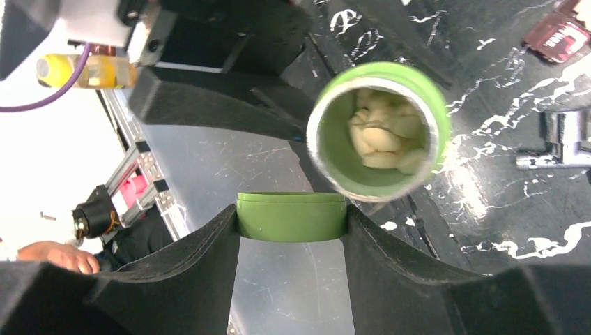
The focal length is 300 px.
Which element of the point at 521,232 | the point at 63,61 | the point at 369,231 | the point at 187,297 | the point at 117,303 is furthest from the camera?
the point at 63,61

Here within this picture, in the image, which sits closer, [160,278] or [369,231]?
[160,278]

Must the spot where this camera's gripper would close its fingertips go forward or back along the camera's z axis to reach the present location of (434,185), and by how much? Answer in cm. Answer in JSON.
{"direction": "forward", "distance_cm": 22.5}

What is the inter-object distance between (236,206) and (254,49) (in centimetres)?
7.8

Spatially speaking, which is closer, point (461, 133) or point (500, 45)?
point (500, 45)

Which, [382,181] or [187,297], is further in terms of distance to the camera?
[382,181]

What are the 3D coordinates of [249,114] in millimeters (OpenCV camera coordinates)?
(-21, -25, 137)

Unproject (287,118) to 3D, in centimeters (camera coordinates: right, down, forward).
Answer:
(-0.4, -2.4, 14.3)

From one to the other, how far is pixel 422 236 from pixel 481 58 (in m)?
0.225

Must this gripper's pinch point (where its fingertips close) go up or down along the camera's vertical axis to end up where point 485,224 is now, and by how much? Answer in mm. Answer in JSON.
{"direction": "down", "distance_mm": 44}

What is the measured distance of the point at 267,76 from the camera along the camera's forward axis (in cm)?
17.6

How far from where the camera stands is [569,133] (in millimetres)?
272

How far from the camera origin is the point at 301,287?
545 mm

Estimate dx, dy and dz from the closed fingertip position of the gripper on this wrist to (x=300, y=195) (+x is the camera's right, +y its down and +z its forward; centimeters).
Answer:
(0.3, -0.9, -3.0)

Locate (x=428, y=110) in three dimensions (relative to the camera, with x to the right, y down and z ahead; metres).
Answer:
(0.040, -0.018, 0.090)

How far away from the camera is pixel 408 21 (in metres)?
0.120

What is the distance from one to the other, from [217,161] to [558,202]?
524 mm

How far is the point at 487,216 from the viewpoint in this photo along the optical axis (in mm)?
347

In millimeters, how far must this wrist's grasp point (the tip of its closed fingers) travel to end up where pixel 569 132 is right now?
284

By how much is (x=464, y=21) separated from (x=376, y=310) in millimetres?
343

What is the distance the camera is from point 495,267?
35.4 cm

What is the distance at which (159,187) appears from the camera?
2.403 ft

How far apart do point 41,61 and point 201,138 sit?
34.1 cm

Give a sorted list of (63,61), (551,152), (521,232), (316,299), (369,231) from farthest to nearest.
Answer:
1. (63,61)
2. (316,299)
3. (521,232)
4. (551,152)
5. (369,231)

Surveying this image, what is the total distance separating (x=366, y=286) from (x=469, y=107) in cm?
30.9

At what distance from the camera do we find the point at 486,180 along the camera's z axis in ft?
1.116

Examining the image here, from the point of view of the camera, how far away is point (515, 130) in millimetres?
314
